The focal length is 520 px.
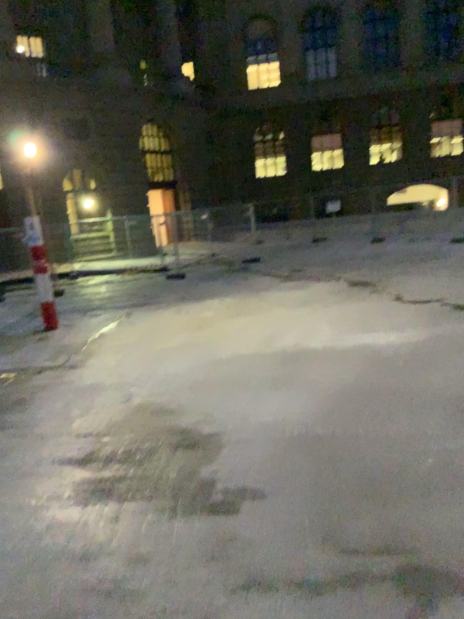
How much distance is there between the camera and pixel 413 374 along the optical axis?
477cm

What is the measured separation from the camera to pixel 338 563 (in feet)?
7.78

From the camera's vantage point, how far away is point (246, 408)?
14.3 feet

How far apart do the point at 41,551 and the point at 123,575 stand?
0.53m

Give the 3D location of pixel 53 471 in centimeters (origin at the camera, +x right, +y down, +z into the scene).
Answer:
(-124, 117, 358)

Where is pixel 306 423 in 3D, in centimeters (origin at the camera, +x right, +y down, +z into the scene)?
(58, 92, 396)

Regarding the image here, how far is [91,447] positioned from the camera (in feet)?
12.8

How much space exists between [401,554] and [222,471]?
4.20 ft

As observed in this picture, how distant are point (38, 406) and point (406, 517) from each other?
3.50m

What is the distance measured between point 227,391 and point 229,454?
1.26m

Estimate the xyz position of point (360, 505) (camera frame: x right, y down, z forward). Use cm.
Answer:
(71, 111, 281)

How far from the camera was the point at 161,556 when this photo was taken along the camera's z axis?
101 inches

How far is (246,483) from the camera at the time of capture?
3.16 metres

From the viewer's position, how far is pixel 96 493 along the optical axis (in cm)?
323

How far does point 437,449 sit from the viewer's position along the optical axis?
11.0 feet

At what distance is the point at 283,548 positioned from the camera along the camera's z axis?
251 centimetres
